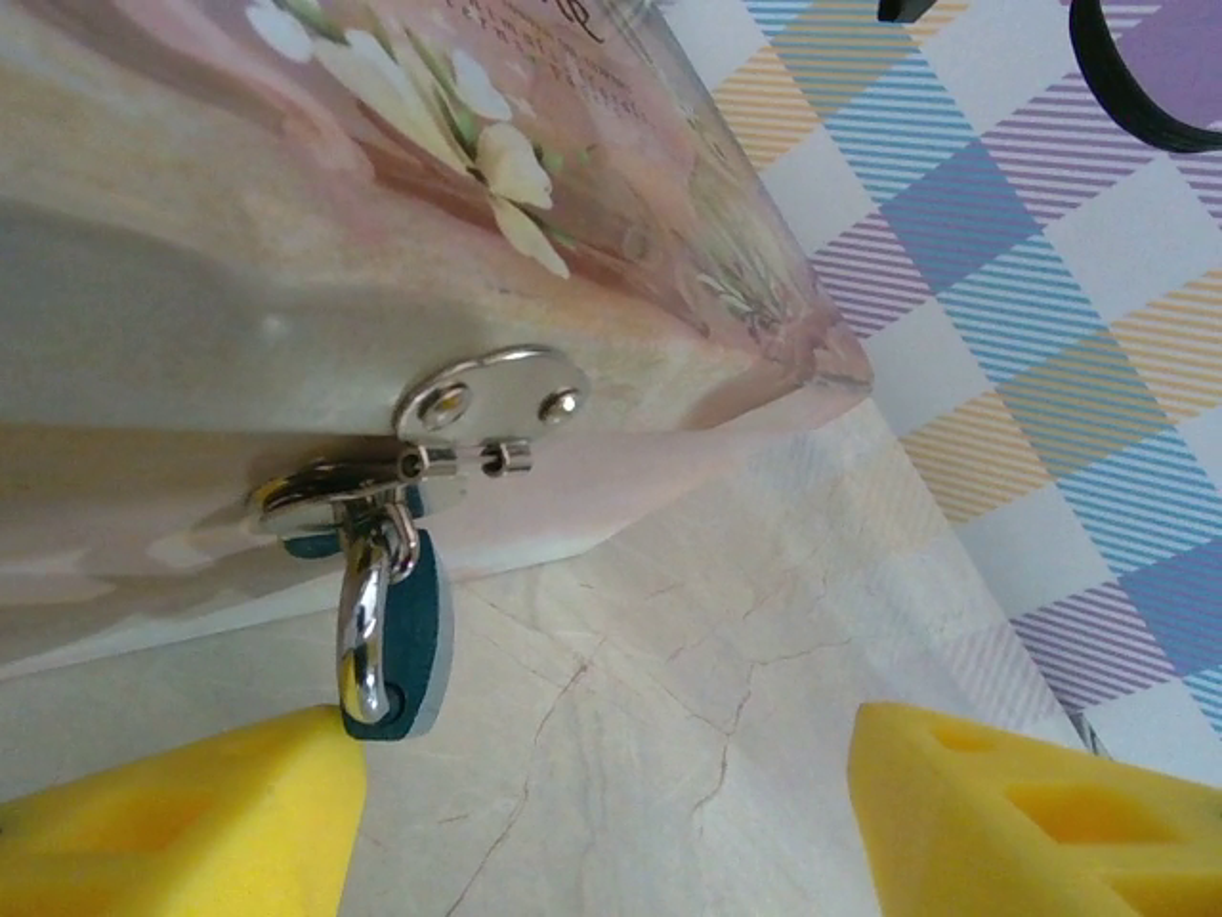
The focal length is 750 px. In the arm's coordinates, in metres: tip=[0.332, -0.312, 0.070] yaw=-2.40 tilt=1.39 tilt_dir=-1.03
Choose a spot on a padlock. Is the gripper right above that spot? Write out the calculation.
Padlock: pixel (396, 640)
Going straight down, the gripper lands at: (366, 855)
Error right in the image ≈ -0.028 m (as if seen from straight overhead; perspective puts the point's pixel right of the landing spot)
Error up in the image ≈ 0.004 m
Image right, in the arm's axes = (cos(yaw), sin(yaw)) = (cos(-2.40), sin(-2.40)) = (-0.737, -0.675)
Image up, in the arm's axes = (-sin(yaw), cos(yaw)) = (0.675, -0.737)
Move = error right * image right + error up * image up = -0.028 * (-0.737, -0.675) + 0.004 * (0.675, -0.737) = (0.023, 0.016) m
Target = tip + move = (0.332, -0.312) + (0.023, 0.016) = (0.355, -0.296) m
Distance to move = sqrt(0.023^2 + 0.016^2) = 0.028 m
Lined up (within 0.02 m)? 0.028 >= 0.02, so no
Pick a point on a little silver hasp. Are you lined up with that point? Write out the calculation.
Little silver hasp: pixel (487, 405)
Going straight down, the gripper lands at: (366, 855)
Error right in the image ≈ -0.041 m (as if seen from straight overhead; perspective puts the point's pixel right of the landing spot)
Error up in the image ≈ 0.009 m
Image right, in the arm's axes = (cos(yaw), sin(yaw)) = (cos(-2.40), sin(-2.40)) = (-0.737, -0.675)
Image up, in the arm's axes = (-sin(yaw), cos(yaw)) = (0.675, -0.737)
Move = error right * image right + error up * image up = -0.041 * (-0.737, -0.675) + 0.009 * (0.675, -0.737) = (0.036, 0.021) m
Target = tip + move = (0.332, -0.312) + (0.036, 0.021) = (0.368, -0.291) m
Distance to move = sqrt(0.036^2 + 0.021^2) = 0.042 m
Lined up (within 0.02 m)? 0.042 >= 0.02, so no
